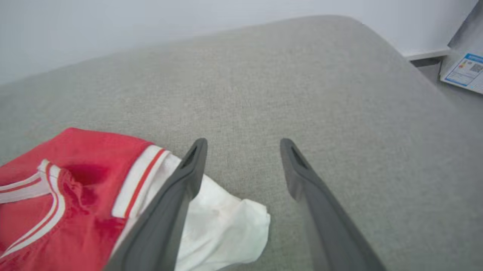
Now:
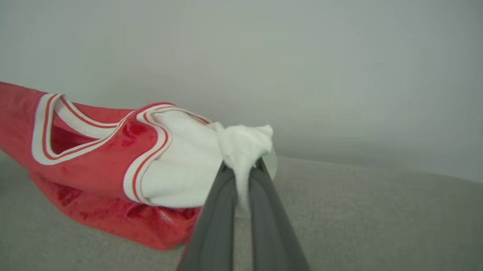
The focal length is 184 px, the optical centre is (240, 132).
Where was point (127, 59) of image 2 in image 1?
out of view
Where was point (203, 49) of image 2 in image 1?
out of view
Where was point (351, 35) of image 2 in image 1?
out of view
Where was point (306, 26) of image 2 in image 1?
out of view
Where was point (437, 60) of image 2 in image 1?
out of view
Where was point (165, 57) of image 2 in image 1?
out of view
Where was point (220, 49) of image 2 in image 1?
out of view
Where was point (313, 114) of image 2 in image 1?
[234, 9]
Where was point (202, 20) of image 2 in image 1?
out of view
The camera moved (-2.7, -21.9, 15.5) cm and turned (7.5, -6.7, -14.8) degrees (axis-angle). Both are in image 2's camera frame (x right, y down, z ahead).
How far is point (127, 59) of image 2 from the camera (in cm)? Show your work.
Same point in image 1: out of view, so can't triangulate
Estimated depth ≈ 35.0 cm
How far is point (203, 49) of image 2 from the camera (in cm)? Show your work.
Same point in image 1: out of view, so can't triangulate
Estimated depth ≈ 31.3 cm
